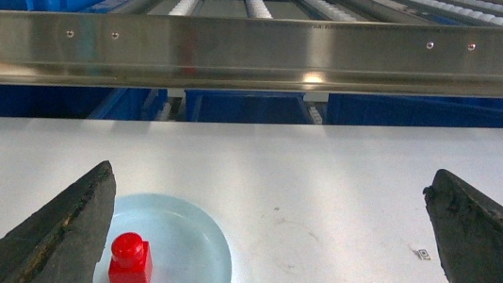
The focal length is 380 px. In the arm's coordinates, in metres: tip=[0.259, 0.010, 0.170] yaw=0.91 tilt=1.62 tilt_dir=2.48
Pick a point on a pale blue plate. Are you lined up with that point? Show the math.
Pale blue plate: pixel (187, 242)
Where the gripper would land if lowered straight down: below the image
Offset right in the image ≈ -0.054 m
Offset up in the image ≈ 0.193 m
Image right, in the arm's axes = (cos(yaw), sin(yaw)) = (cos(0.91), sin(0.91)) = (0.614, 0.790)
Image up, in the arm's axes = (-sin(yaw), cos(yaw)) = (-0.790, 0.614)
Move = offset right * image right + offset up * image up = -0.054 * (0.614, 0.790) + 0.193 * (-0.790, 0.614) = (-0.186, 0.076) m
Goal = tip + move = (0.259, 0.010) + (-0.186, 0.076) = (0.073, 0.086) m
Length of the move = sqrt((-0.186)^2 + 0.076^2) = 0.201 m
Lined up (within 0.02 m)? 0.201 >= 0.02, so no
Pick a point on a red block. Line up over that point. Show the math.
Red block: pixel (131, 266)
Where the gripper would land if lowered straight down: below the image
Offset right in the image ≈ -0.094 m
Offset up in the image ≈ 0.134 m
Image right, in the arm's axes = (cos(yaw), sin(yaw)) = (cos(0.91), sin(0.91)) = (0.614, 0.790)
Image up, in the arm's axes = (-sin(yaw), cos(yaw)) = (-0.790, 0.614)
Move = offset right * image right + offset up * image up = -0.094 * (0.614, 0.790) + 0.134 * (-0.790, 0.614) = (-0.164, 0.008) m
Goal = tip + move = (0.259, 0.010) + (-0.164, 0.008) = (0.095, 0.018) m
Length of the move = sqrt((-0.164)^2 + 0.008^2) = 0.164 m
Lined up before the move (within 0.02 m)? 0.164 >= 0.02, so no
